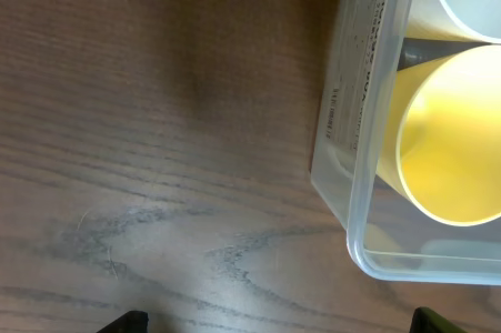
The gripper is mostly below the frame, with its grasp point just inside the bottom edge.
Only counting the approach direction, the white cup @ (494, 21) is forward of the fingertip plane by 8.7 centimetres.
The left-right offset of the white cup @ (494, 21) with respect to the end effector is 8.9 centimetres to the right.
